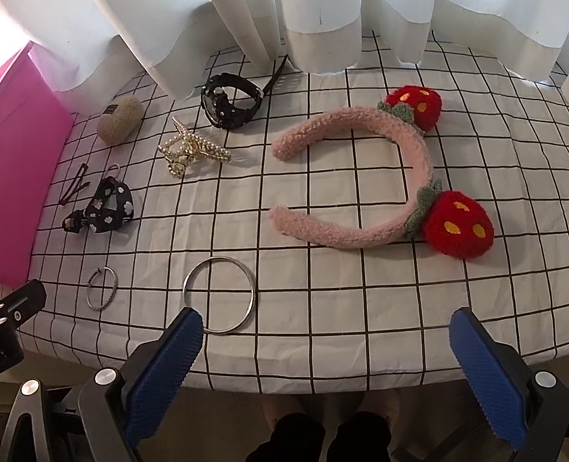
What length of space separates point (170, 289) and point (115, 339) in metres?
0.089

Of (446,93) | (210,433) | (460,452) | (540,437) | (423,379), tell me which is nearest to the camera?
(540,437)

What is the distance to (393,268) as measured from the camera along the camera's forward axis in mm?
255

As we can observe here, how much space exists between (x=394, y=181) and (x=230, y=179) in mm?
165

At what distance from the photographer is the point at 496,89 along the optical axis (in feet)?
0.990

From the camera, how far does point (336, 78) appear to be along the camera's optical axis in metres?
0.346

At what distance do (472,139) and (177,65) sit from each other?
0.370m

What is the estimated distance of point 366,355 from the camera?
23.3 cm

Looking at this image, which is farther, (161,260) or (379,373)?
(161,260)

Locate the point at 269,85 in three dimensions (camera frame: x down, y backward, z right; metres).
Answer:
(-0.178, -0.353, -0.023)

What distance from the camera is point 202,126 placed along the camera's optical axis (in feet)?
1.168

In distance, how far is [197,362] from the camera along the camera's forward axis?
25.7 cm

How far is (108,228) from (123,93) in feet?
0.867

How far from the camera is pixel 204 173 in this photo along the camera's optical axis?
32.6 cm

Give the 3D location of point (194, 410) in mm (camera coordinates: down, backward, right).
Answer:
(609, -910, -330)

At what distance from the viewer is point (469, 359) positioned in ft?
0.273

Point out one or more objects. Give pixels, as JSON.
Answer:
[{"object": "large ring", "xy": [219, 295]}]

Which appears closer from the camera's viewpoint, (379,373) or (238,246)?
(379,373)
